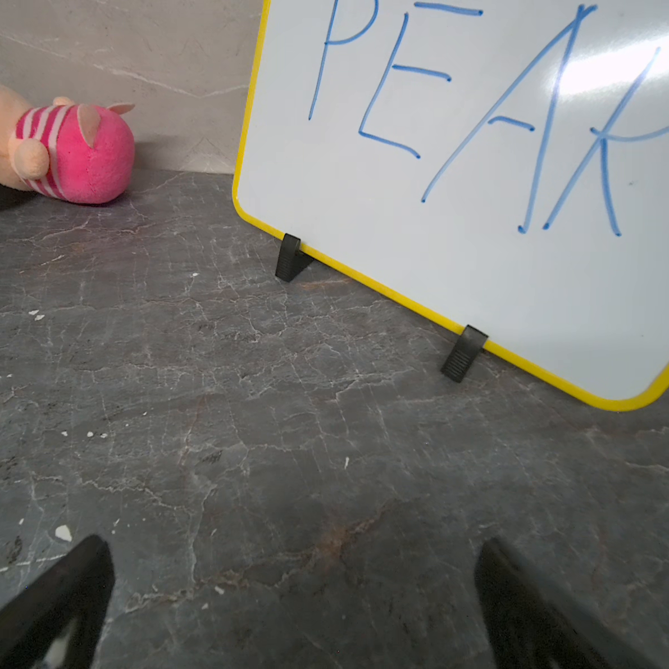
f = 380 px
Which is closer to the gripper's jaws: the yellow-rimmed whiteboard near [481, 263], or the plush doll near [15, 146]?

yellow-rimmed whiteboard

